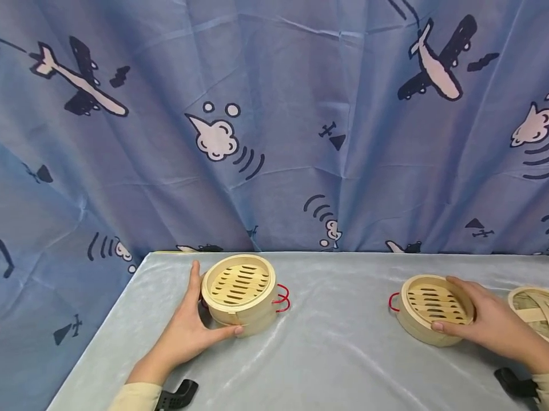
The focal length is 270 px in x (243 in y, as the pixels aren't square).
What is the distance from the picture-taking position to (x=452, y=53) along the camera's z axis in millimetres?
397

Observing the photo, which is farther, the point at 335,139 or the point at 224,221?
the point at 224,221

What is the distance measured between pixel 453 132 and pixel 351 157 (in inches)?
7.36

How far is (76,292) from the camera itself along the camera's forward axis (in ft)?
1.726

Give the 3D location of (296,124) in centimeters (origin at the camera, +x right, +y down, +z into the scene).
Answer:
(4.0, -16.4, 49.4)

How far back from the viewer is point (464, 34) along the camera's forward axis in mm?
379

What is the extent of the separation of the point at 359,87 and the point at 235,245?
1.546 ft

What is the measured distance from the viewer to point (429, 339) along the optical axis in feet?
1.499

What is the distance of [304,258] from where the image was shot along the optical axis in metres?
0.648

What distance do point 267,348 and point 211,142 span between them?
0.416 metres

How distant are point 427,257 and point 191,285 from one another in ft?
1.701

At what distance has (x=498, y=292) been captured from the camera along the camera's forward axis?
54.4 cm

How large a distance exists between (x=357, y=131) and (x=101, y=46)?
411 millimetres

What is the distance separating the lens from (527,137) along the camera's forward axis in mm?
448

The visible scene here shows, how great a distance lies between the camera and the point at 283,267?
0.637 m

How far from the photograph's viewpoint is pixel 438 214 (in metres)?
0.551

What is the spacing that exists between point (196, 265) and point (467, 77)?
0.564m

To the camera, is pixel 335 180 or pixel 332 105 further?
pixel 335 180

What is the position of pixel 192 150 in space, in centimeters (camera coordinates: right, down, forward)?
(-14.5, -10.9, 50.2)

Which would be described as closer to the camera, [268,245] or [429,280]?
[429,280]

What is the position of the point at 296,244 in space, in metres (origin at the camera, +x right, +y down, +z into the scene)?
(0.055, 0.107, 0.680)
